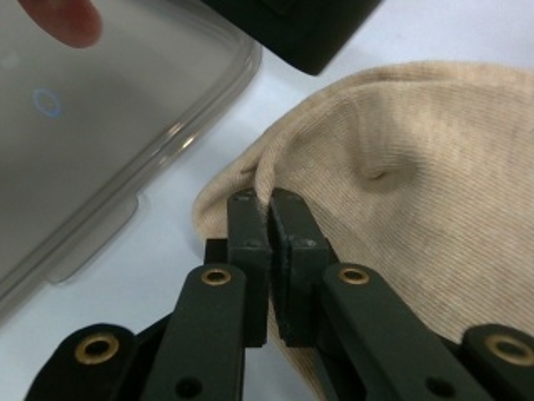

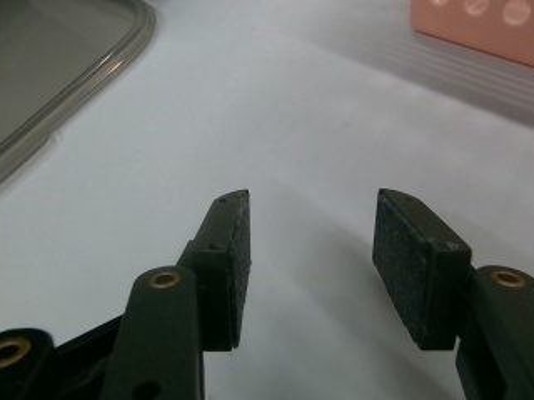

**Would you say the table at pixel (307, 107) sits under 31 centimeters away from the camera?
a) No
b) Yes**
b

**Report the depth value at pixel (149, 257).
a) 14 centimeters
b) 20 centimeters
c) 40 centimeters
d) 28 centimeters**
a

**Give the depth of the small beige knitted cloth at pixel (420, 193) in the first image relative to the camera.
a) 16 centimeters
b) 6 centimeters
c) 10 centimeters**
c

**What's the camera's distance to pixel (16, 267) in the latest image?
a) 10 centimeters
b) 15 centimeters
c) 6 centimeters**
b

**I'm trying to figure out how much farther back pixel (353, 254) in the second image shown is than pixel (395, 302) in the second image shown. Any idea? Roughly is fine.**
4 centimeters

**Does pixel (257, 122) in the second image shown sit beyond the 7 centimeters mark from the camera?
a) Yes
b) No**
a

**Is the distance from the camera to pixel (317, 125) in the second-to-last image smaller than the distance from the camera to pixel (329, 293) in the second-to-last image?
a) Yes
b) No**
b

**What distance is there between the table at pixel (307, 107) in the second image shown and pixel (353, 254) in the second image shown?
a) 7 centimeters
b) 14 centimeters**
a

